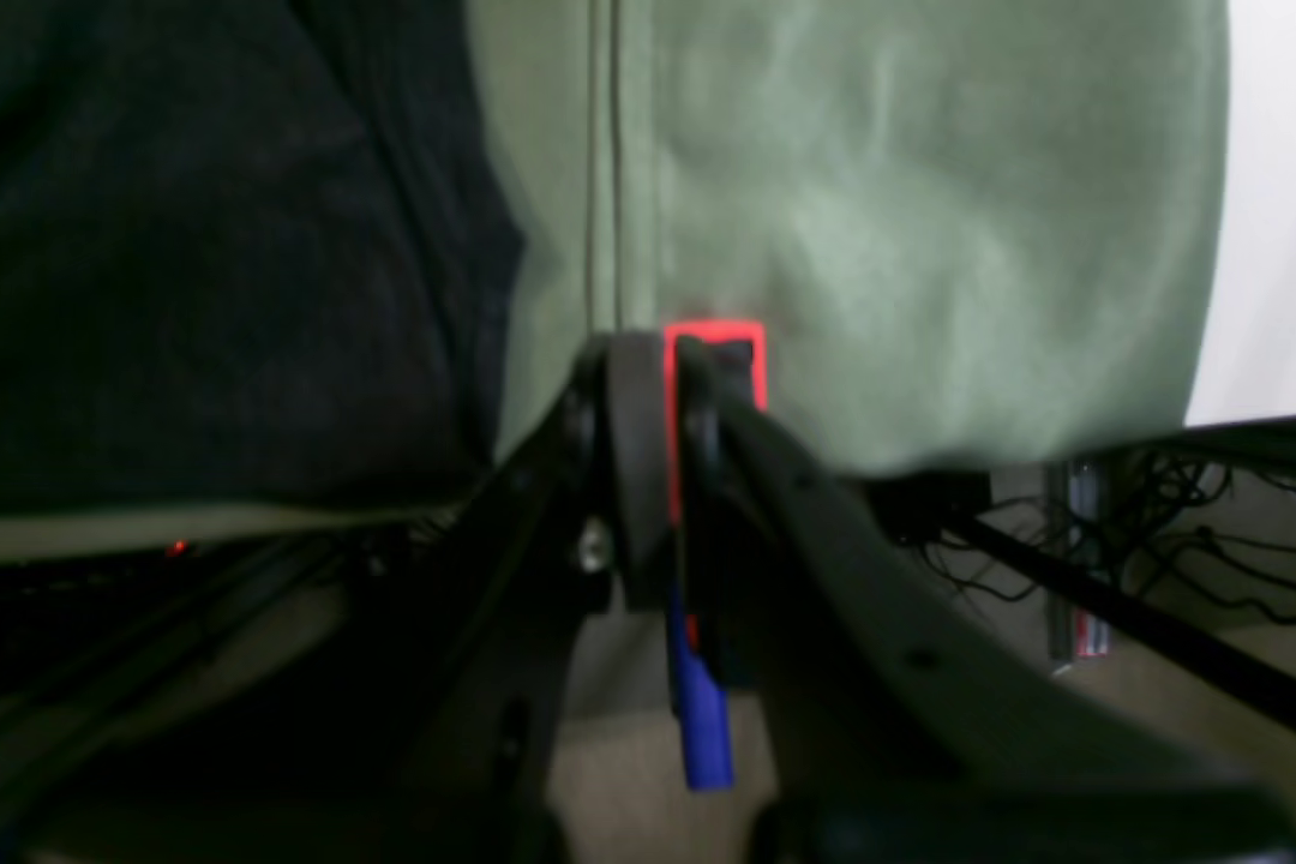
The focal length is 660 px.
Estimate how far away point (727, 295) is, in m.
0.185
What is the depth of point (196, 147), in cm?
16.4
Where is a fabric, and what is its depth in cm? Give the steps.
Location: (906, 178)
Opposite edges: (532, 238), (1216, 238)
Size in the image = 1216 - 532 = 684 px
Real size ~ 20.1 cm
Depth = focal length * real size / size in the image = 660 * 20.1 / 684 = 19.4 cm
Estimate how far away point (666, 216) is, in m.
0.182
